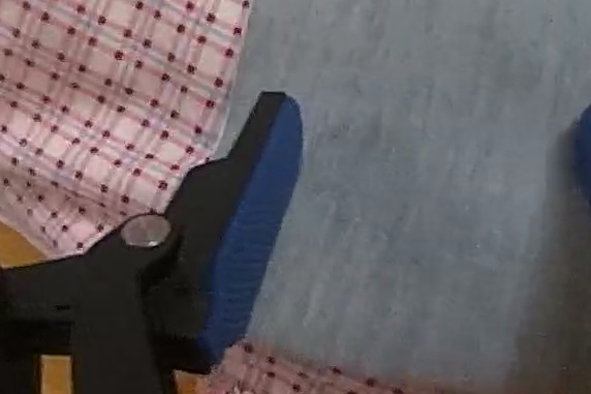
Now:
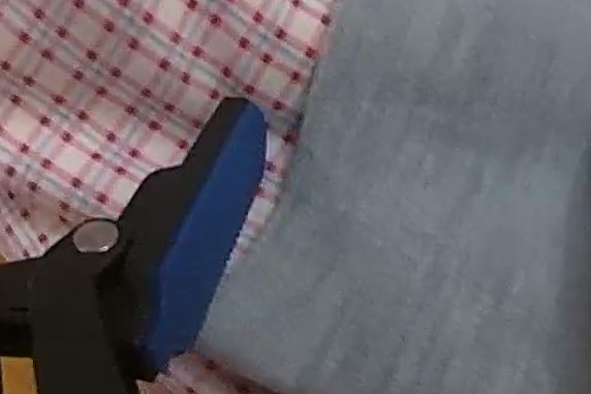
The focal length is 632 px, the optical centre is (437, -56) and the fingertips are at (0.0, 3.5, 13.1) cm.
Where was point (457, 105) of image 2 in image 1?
[354, 62]
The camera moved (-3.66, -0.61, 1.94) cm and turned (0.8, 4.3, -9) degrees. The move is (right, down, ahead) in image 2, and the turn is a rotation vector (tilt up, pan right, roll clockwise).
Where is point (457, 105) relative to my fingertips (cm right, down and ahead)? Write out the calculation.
Same point in image 1: (354, 62)
Lens distortion: small
With the camera's turn undone = (354, 62) rotated by (-0.8, -4.3, 9) degrees = (287, 54)
Disparity in x = 287 - 457 = -170 px
Pixels from centre = 287 - 437 = -150 px
Depth = (focal length * move right - pixels from centre * move ahead) / disparity = (632 * (-3.66) - (-150) * 1.94) / (-170) = (-2313.12 - (-291)) / (-170) = -2022.12 / (-170) = 11.9 cm
Right of the camera = (x - centre x) * depth / focal length = (457 - 437) * 11.9 / 632 = 0.4 cm
Down from the camera = (y - centre y) * depth / focal length = (105 - (-56)) * 11.9 / 632 = 3.0 cm
From the fingertips = (right, down, depth) - fingertips = (0.4, 3.0, 11.9) - (0.0, 3.5, 13.1) = (0.4, -0.5, -1.2) cm
If I closed now, would that point be between the fingertips? yes
